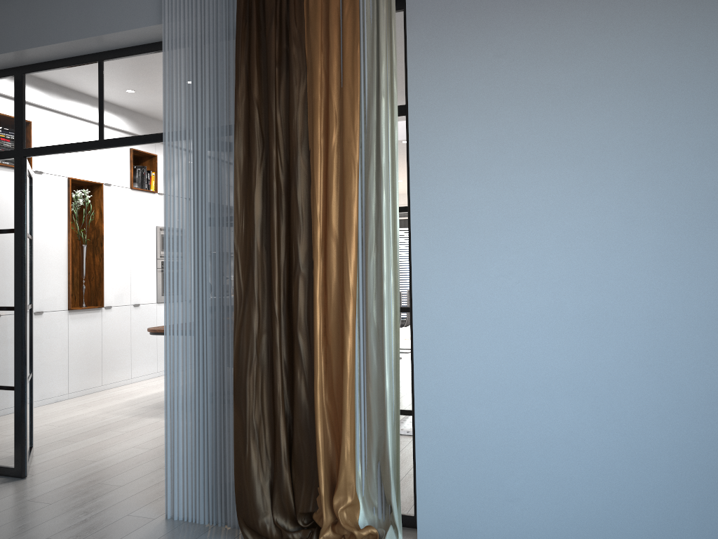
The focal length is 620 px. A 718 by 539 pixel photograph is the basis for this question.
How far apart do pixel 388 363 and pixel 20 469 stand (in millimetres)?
2772

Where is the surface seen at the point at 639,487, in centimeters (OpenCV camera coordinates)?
(117, 97, 259)

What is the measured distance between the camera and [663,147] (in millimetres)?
2587

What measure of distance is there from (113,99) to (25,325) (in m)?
1.58

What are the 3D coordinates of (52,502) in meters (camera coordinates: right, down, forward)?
(-1.78, 1.44, 3.60)

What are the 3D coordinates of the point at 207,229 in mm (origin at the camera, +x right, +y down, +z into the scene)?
(-801, -127, 3280)

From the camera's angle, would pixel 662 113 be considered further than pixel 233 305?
No

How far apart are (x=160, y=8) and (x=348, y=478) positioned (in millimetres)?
2706

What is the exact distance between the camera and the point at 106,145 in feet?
12.7

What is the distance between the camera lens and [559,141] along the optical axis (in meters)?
2.73

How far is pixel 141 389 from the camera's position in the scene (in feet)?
23.4

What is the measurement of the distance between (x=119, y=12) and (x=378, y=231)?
6.75 feet

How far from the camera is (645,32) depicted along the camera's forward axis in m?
2.62

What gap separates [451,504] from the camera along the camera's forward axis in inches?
112

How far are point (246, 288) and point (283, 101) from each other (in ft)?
3.12

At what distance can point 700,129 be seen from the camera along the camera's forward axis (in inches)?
100

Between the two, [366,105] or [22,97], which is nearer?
[366,105]

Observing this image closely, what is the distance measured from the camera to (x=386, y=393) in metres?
2.81

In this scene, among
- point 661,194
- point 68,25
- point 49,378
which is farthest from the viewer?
point 49,378

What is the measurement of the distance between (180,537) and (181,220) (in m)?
1.61

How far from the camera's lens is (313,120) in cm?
301

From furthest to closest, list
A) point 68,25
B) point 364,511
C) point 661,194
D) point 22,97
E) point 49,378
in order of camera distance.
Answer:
point 49,378 → point 22,97 → point 68,25 → point 364,511 → point 661,194

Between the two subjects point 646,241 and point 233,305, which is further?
point 233,305
